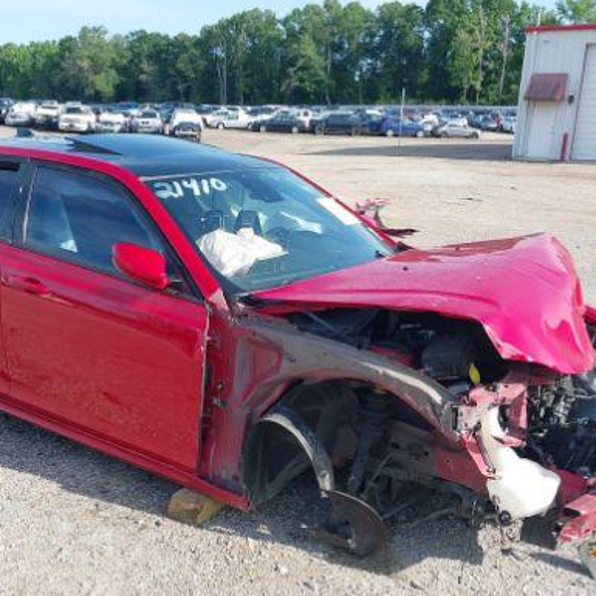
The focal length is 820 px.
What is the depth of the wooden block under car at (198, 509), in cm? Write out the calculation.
Edge pixels: (171, 496), (217, 514)
Physical size ≈ 22.2 cm
Size in the image = √((217 − 171)² + (514 − 496)²) = 49 px
Depth = focal length × physical size / size in the image = 820 × 22.2 / 49 = 371.5 cm
